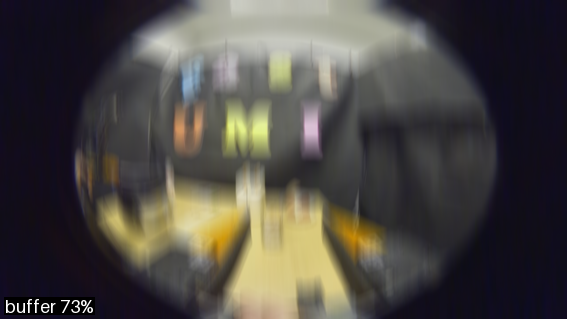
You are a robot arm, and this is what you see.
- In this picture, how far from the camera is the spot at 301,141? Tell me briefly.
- 97.9 centimeters or so.
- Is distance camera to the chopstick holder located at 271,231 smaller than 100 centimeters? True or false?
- True
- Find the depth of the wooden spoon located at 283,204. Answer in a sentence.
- It's about 47.4 centimeters away.
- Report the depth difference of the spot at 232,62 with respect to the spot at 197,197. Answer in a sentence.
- That's about 15.4 centimeters.
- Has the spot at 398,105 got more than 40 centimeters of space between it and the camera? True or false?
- True
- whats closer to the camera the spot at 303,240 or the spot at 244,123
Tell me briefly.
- Closer: the spot at 303,240
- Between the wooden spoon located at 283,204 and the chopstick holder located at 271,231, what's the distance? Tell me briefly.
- Roughly 11.6 centimeters.
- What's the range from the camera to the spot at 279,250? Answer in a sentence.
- The camera is 36.5 centimeters from the spot at 279,250.
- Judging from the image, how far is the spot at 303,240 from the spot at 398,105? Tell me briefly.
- Estimated: 96.2 centimeters.
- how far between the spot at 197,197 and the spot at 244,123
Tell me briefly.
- Straight line: 65.3 centimeters.
